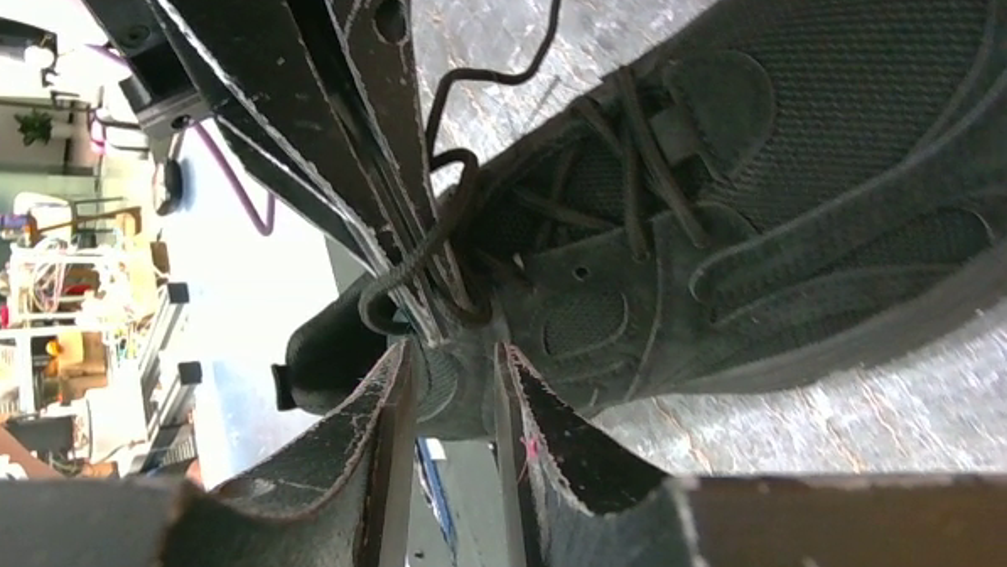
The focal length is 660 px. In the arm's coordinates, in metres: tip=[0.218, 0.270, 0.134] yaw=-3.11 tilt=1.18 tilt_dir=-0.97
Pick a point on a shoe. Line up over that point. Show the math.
Shoe: at (764, 210)
Going straight down, the gripper lands at: (612, 347)
Error right in the picture ≈ 0.044 m
Error up in the picture ≈ 0.034 m
Picture right, in the arm's axes = (cos(yaw), sin(yaw)) = (cos(-3.11), sin(-3.11)) = (-1.000, -0.032)
Picture up, in the arm's axes = (-sin(yaw), cos(yaw)) = (0.032, -1.000)
Move = error right × picture right + error up × picture up = 0.044 × (-1.000, -0.032) + 0.034 × (0.032, -1.000) = (-0.043, -0.035) m
New position = tip + move = (0.218, 0.270) + (-0.043, -0.035) = (0.175, 0.235) m
Length of the move = √((-0.043)² + (-0.035)²) = 0.055 m
Lined up already (within 0.02 m)? 0.055 ≥ 0.02, so no
